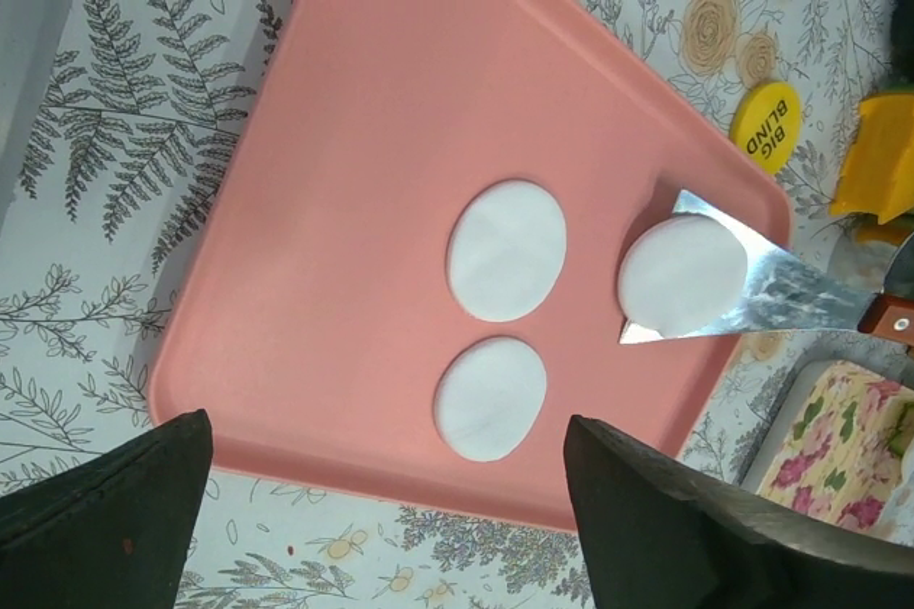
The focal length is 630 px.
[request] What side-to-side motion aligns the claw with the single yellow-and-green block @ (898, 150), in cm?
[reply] right: 29
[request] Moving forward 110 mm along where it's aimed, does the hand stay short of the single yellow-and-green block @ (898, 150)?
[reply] Yes.
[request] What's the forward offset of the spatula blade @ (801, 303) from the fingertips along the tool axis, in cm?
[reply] 15
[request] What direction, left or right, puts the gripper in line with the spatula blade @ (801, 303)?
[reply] right
